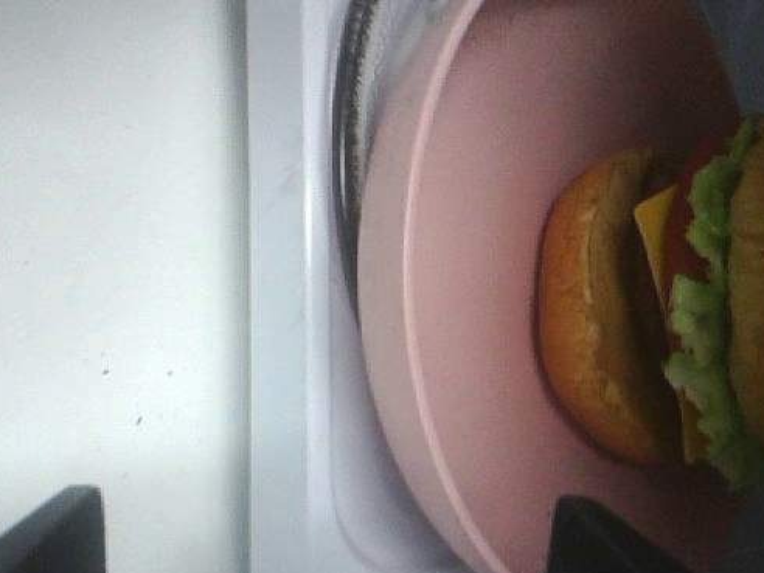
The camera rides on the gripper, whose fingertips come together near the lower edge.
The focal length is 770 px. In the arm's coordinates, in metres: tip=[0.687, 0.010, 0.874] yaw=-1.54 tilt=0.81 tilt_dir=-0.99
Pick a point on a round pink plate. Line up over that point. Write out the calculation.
Round pink plate: pixel (463, 280)
Spot straight below the gripper: (56, 473)
Error right in the image ~ 0.092 m
Error up in the image ~ 0.052 m
Image right, in the arm's axes = (cos(yaw), sin(yaw)) = (cos(-1.54), sin(-1.54)) = (0.031, -1.000)
Image up, in the arm's axes = (-sin(yaw), cos(yaw)) = (1.000, 0.031)
Move = error right * image right + error up * image up = 0.092 * (0.031, -1.000) + 0.052 * (1.000, 0.031) = (0.055, -0.090) m
Goal = tip + move = (0.687, 0.010) + (0.055, -0.090) = (0.742, -0.080) m
Distance to move = sqrt(0.055**2 + (-0.090)**2) = 0.105 m
Lined up before moving (within 0.02 m)? 0.105 >= 0.02, so no
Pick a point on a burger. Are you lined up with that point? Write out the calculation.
Burger: pixel (687, 312)
Spot straight below the gripper: (56, 473)
Error right in the image ~ 0.111 m
Error up in the image ~ 0.042 m
Image right, in the arm's axes = (cos(yaw), sin(yaw)) = (cos(-1.54), sin(-1.54)) = (0.031, -1.000)
Image up, in the arm's axes = (-sin(yaw), cos(yaw)) = (1.000, 0.031)
Move = error right * image right + error up * image up = 0.111 * (0.031, -1.000) + 0.042 * (1.000, 0.031) = (0.045, -0.110) m
Goal = tip + move = (0.687, 0.010) + (0.045, -0.110) = (0.732, -0.100) m
Distance to move = sqrt(0.045**2 + (-0.110)**2) = 0.119 m
Lined up (within 0.02 m)? 0.119 >= 0.02, so no
